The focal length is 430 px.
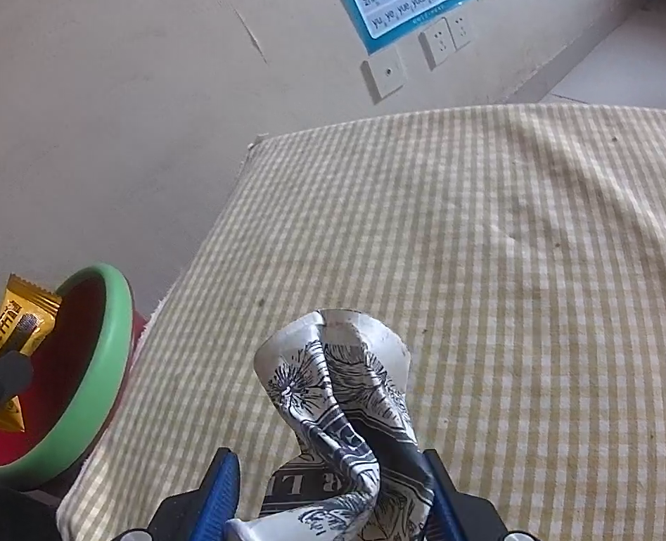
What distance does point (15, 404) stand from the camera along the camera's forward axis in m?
0.161

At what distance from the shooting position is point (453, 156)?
342mm

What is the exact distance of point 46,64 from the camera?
422 mm

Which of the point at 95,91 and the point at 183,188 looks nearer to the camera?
the point at 95,91

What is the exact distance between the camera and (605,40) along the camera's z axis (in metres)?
1.330

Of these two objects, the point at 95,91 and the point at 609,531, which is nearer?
the point at 609,531

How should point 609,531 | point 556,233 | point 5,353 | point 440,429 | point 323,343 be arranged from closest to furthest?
point 323,343 < point 609,531 < point 5,353 < point 440,429 < point 556,233

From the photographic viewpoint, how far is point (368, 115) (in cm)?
79.6

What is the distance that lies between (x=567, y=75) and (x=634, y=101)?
257 millimetres

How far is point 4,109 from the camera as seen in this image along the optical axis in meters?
0.406

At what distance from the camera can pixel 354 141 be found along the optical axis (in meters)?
0.413

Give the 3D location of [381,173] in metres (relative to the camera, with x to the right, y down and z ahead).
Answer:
(0.041, -0.083, 0.360)

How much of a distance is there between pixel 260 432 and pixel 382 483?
6.42 inches

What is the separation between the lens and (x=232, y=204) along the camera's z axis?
0.418 meters

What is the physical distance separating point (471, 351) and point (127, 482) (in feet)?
0.793

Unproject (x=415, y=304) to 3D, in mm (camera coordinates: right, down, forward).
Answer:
(50, 20, 258)

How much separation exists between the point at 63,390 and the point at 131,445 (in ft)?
0.887

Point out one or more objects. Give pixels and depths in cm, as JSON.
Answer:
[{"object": "crushed can", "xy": [344, 478], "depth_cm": 8.9}]
